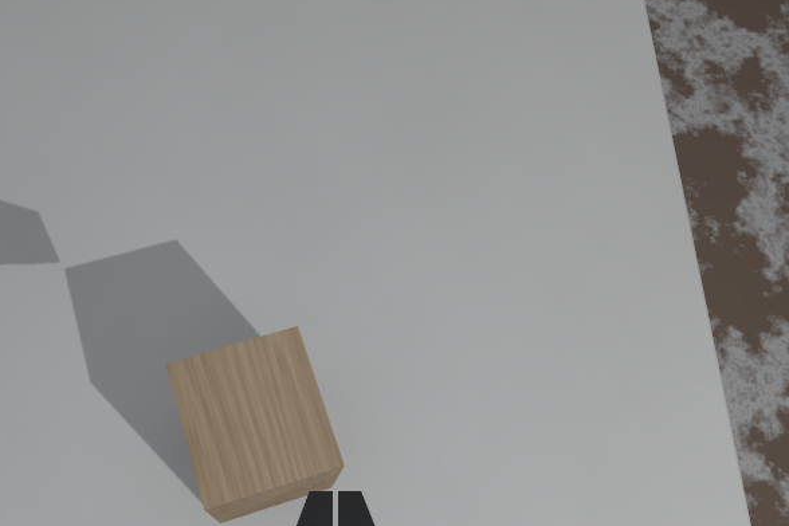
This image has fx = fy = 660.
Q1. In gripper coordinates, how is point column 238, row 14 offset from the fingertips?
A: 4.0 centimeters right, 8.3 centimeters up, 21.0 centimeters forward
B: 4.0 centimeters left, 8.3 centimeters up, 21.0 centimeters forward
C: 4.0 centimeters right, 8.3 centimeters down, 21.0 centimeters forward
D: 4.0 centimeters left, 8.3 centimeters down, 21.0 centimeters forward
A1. B

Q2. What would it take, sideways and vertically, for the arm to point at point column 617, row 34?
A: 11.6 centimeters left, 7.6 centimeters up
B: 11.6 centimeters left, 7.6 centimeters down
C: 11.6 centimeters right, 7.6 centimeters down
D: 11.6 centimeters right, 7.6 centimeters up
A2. D

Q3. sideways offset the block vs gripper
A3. 2.0 centimeters left

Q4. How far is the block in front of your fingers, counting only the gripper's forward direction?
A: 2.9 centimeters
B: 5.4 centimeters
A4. B

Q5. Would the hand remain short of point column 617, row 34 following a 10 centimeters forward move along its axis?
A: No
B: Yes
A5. B

